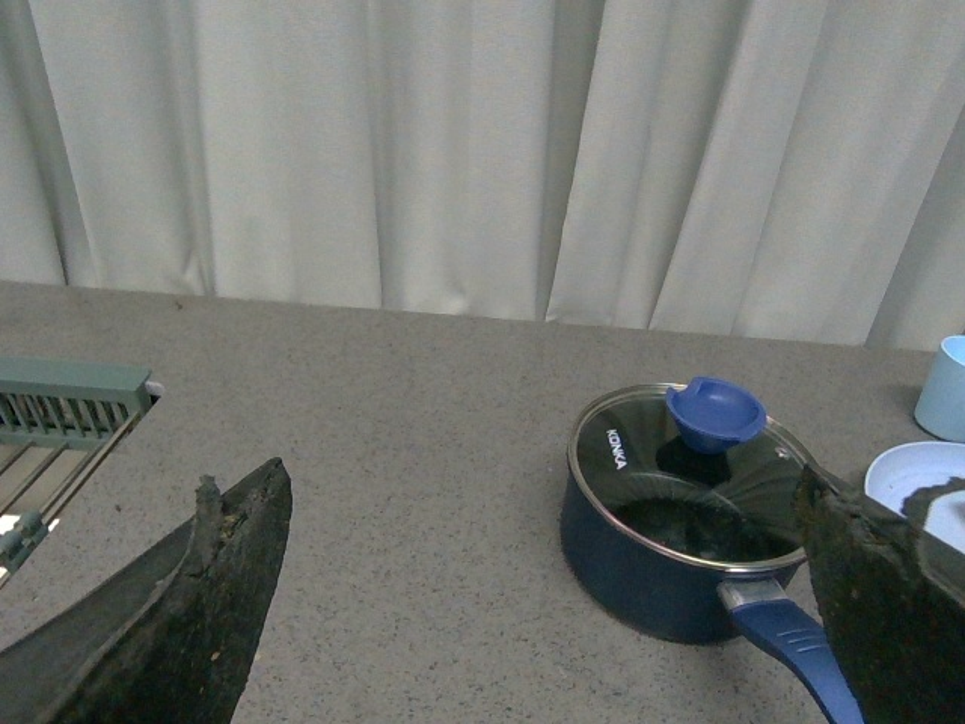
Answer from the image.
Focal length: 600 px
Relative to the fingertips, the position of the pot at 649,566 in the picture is lower.
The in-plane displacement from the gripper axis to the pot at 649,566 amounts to 8.8cm to the right and 20.7cm down.
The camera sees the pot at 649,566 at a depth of 35.1cm.
